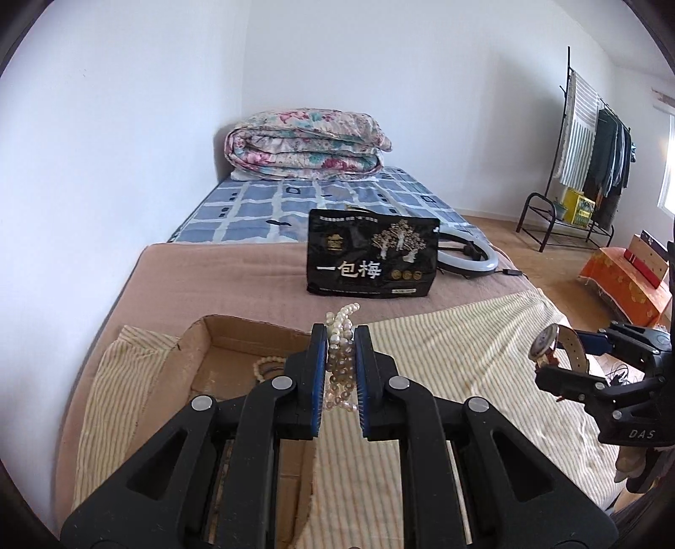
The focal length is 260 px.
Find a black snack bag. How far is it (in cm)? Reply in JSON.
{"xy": [359, 252], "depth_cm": 44.5}
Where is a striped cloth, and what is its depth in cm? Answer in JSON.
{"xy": [130, 365], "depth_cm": 26.8}
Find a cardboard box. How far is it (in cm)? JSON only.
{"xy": [211, 361], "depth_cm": 30.7}
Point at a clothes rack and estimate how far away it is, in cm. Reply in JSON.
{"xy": [547, 214], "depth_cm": 153.0}
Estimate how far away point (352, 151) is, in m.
1.077
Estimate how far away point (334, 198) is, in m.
0.939
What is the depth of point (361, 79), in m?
1.268
